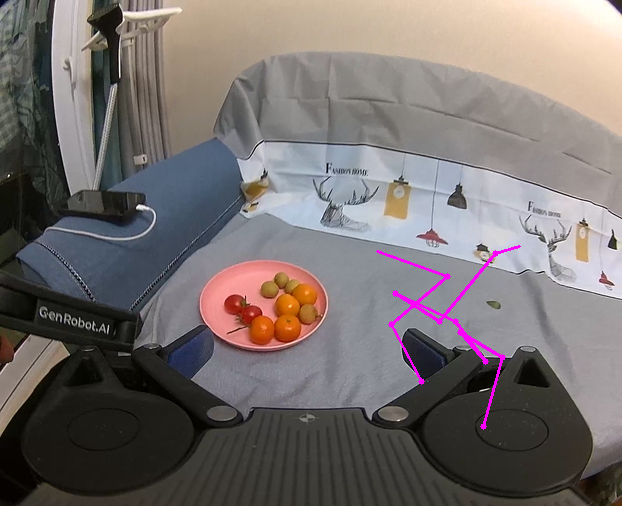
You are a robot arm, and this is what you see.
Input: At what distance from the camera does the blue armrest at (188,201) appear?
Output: about 52.0cm
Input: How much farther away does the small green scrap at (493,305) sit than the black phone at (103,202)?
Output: about 9.8cm
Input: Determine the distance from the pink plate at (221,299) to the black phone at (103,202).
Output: about 25.6cm
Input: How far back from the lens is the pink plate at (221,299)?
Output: about 45.2cm
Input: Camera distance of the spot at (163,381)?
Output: about 6.7cm
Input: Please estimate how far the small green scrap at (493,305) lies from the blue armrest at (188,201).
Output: about 62.0cm
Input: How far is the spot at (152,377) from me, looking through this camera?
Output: about 6.9cm
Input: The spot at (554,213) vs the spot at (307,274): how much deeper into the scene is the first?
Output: about 11.9cm
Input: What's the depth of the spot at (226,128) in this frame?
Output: about 76.5cm
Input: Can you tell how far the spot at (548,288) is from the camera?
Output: about 48.1cm
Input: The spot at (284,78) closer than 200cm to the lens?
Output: yes
